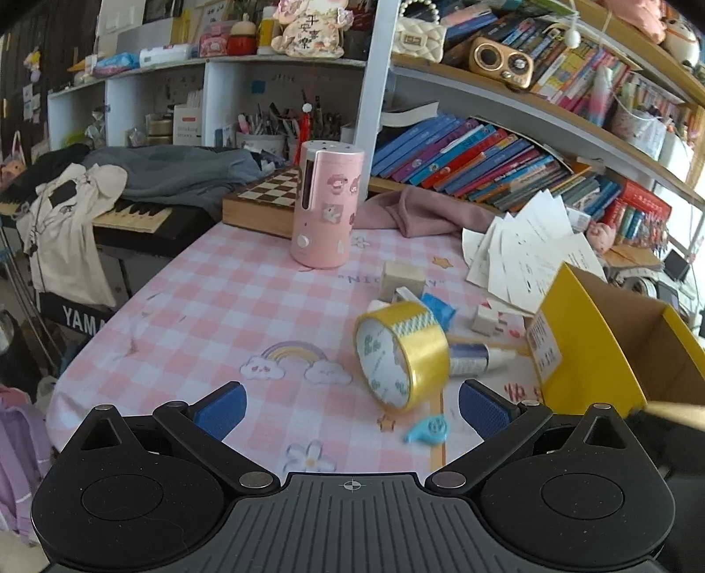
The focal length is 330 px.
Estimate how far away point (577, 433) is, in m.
0.07
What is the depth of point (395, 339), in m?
0.24
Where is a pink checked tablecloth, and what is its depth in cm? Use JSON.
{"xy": [229, 318], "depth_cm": 34.8}
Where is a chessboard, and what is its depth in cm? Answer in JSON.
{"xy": [265, 199], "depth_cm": 50.7}
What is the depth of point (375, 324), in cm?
26.8
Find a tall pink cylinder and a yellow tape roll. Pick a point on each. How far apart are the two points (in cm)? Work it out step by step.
Tall pink cylinder: at (328, 203), depth: about 39.4 cm
Yellow tape roll: at (406, 353), depth: about 24.0 cm
Offset across the image: about 17.5 cm
Depth offset = 39.4 - 24.0 = 15.4 cm
Distance = sqrt(offset across the image^2 + depth offset^2) = sqrt(17.5^2 + 15.4^2) = 23.3 cm
